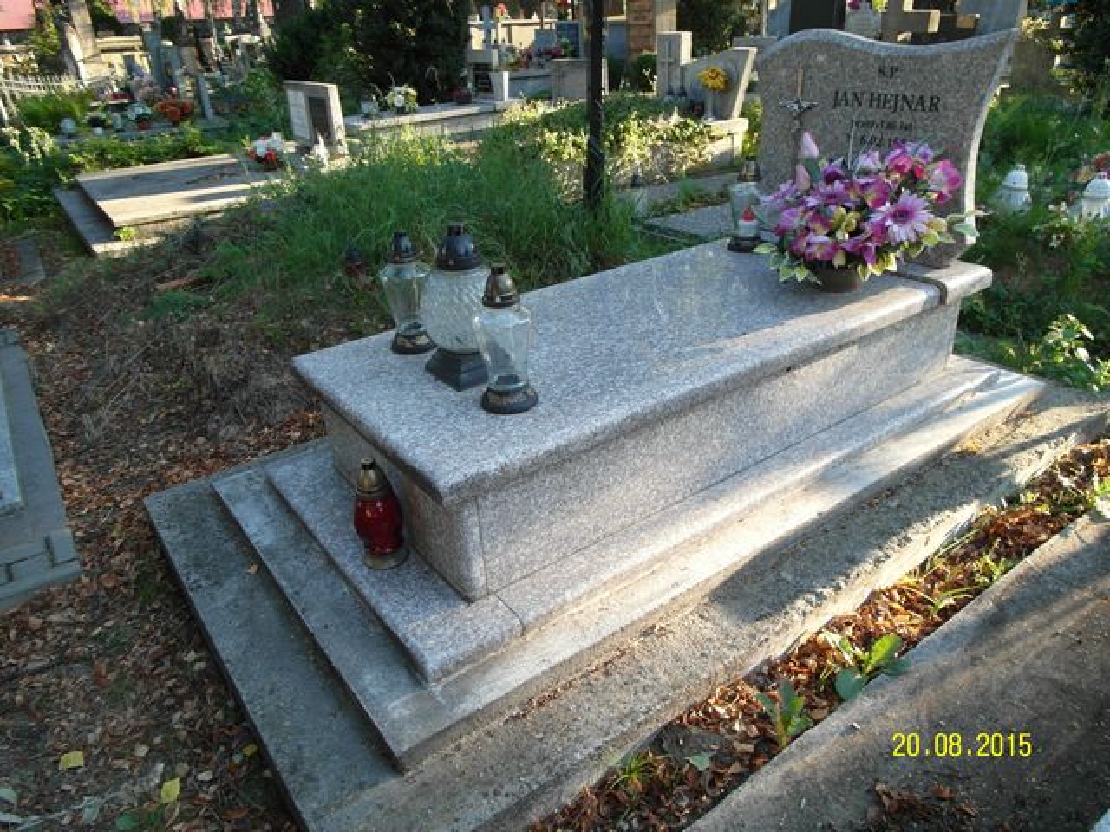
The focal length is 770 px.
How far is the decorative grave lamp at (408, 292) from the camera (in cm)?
201.2
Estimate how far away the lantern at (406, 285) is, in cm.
201.2
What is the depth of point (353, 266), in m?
3.741
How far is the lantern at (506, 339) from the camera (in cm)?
165.5
